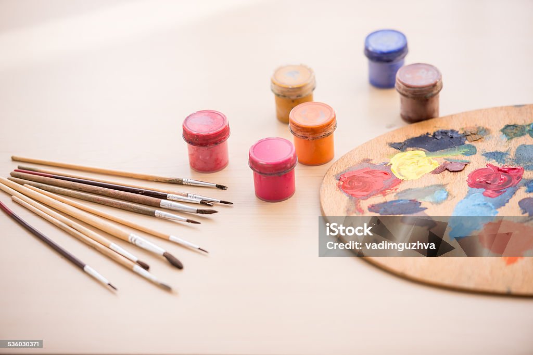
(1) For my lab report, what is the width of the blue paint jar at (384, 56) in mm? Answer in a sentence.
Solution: Side to side, the width of the blue paint jar at (384, 56) is about 32 mm.
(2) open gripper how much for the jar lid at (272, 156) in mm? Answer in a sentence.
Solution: The width across the jar lid at (272, 156) works out to 34 mm.
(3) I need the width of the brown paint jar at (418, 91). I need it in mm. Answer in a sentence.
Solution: The width across the brown paint jar at (418, 91) works out to 34 mm.
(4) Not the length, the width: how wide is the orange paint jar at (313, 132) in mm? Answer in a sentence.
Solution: In reality, the orange paint jar at (313, 132) is 31 mm wide.
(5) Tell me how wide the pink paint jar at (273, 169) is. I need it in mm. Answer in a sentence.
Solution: In reality, the pink paint jar at (273, 169) is 31 mm wide.
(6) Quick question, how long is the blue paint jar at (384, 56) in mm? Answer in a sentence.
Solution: The actual length of the blue paint jar at (384, 56) is close to 48 mm.
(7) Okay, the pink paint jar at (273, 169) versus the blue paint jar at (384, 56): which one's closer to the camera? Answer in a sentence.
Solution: Measured from the camera, the closer of the pink paint jar at (273, 169) and the blue paint jar at (384, 56) is the pink paint jar.
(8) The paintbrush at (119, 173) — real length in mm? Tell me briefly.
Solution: The estimated length of the paintbrush at (119, 173) is 162 mm.
